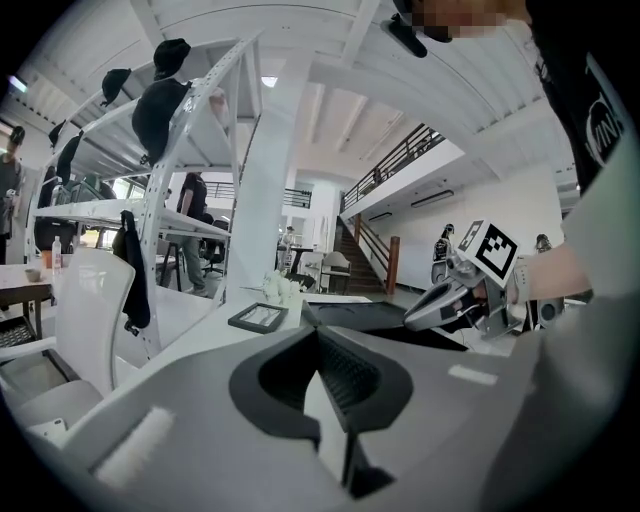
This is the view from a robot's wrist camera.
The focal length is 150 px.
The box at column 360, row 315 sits 0.30 m from the camera.
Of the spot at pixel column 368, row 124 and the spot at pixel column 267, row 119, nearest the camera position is the spot at pixel column 267, row 119.
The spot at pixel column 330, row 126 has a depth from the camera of 4.77 m.
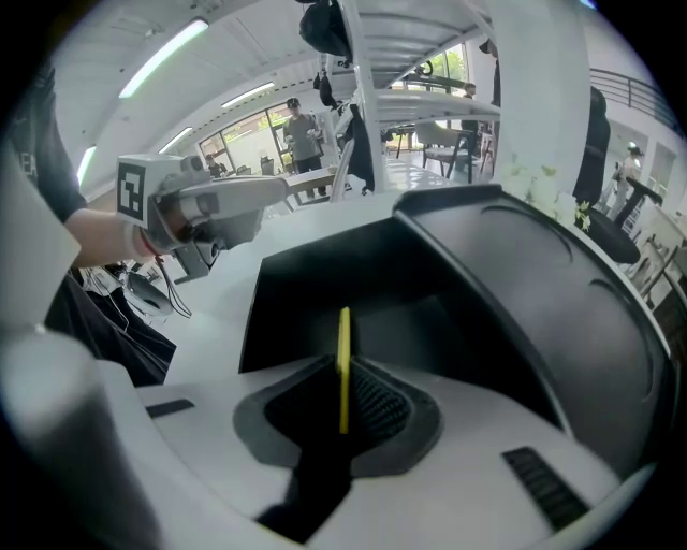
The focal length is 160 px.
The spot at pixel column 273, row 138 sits 3.57 m from the camera.
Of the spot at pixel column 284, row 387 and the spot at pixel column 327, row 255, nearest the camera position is the spot at pixel column 284, row 387.
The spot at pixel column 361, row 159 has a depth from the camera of 0.40 m.
